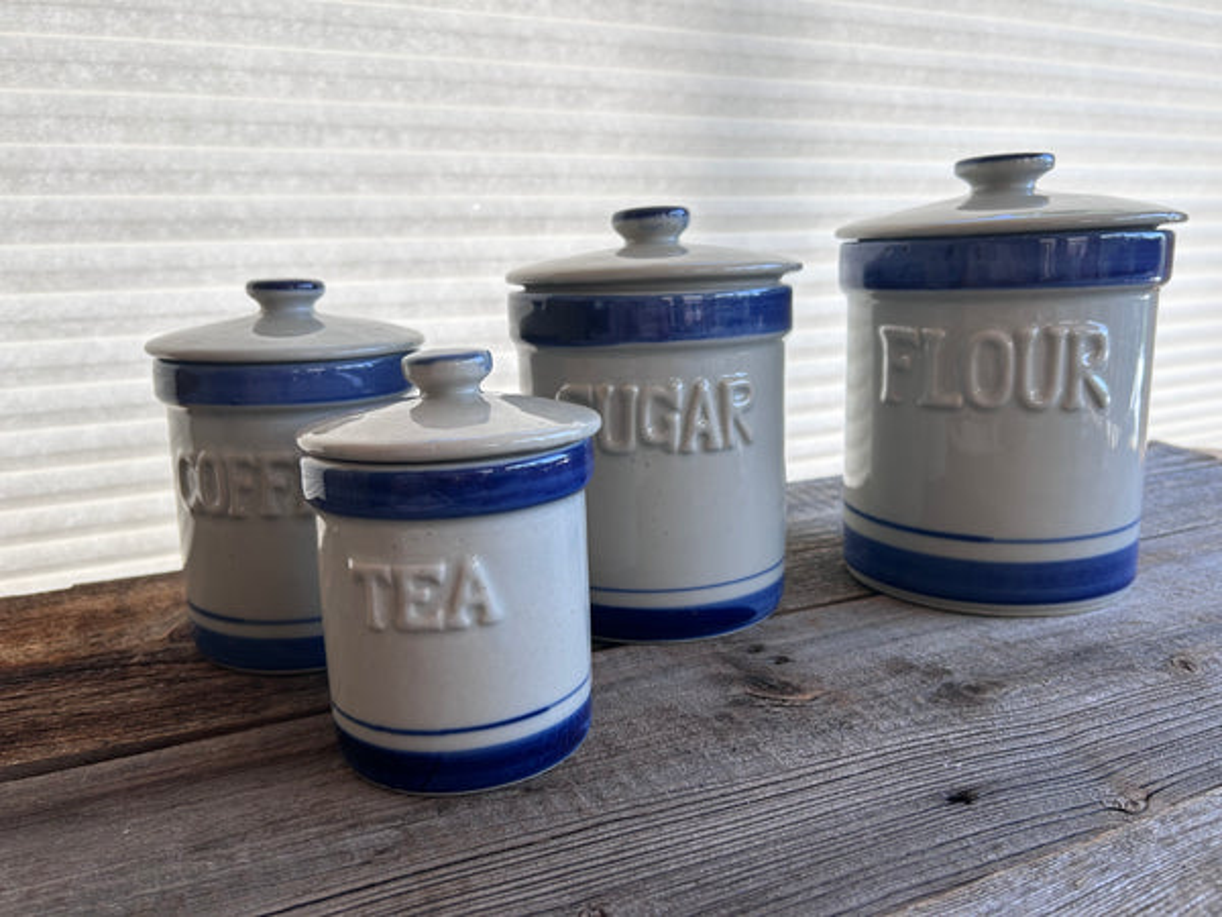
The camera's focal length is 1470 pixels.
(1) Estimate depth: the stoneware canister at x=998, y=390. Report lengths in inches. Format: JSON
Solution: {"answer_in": 27}
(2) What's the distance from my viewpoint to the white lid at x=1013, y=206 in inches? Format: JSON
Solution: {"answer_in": 27}
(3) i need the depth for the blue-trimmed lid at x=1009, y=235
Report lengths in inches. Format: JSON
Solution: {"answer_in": 26}
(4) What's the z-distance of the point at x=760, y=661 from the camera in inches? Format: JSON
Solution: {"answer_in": 27}
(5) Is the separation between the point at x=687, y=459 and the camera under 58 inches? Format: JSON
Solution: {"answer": true}
